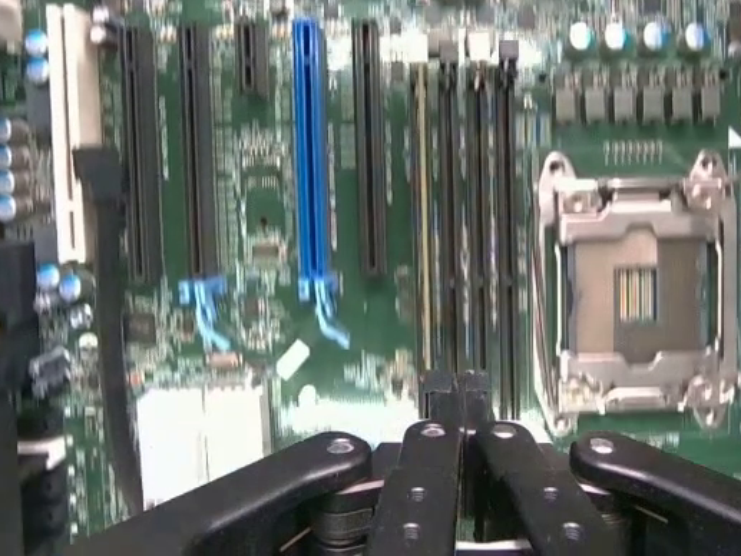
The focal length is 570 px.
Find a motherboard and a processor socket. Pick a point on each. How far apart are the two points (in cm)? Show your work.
Motherboard: at (447, 129), depth ≈ 20.3 cm
Processor socket: at (635, 280), depth ≈ 20.5 cm
Difference across the image ≈ 8.7 cm
Depth difference = 20.5 − 20.3 = 0.2 cm
Straight-line distance = √(difference across the image² + depth difference²) = √(8.7² + 0.2²) = 8.7 cm
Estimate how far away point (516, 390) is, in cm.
20.6
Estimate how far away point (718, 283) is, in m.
0.206
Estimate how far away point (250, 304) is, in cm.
20.6
